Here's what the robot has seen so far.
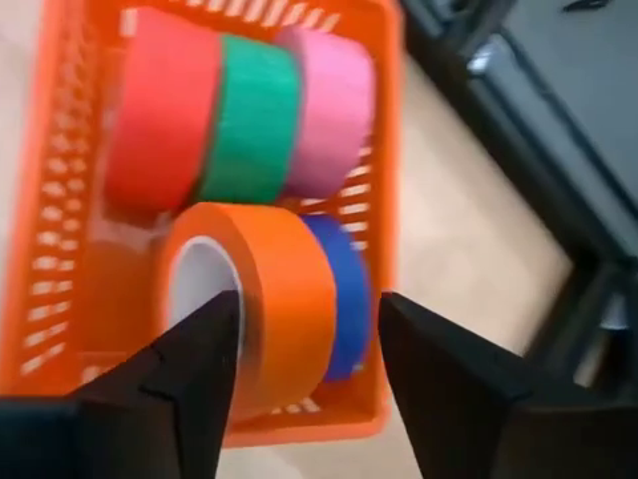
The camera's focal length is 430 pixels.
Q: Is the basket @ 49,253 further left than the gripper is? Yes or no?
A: Yes
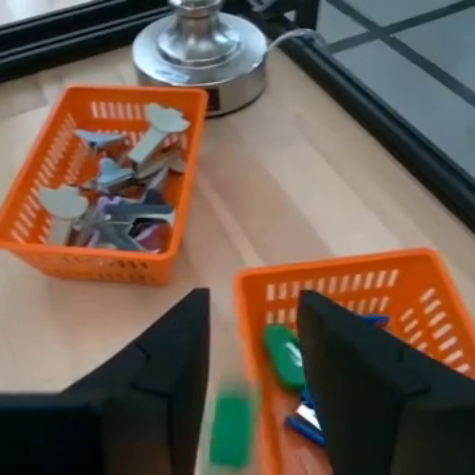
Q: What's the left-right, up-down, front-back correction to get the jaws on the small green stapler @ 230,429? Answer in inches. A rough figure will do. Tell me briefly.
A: Approximately 0 inches to the left, 5 inches down and 3 inches forward.
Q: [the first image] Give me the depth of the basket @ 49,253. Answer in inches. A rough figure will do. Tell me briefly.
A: About 5 inches.
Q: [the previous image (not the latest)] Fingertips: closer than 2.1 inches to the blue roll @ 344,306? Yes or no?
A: Yes
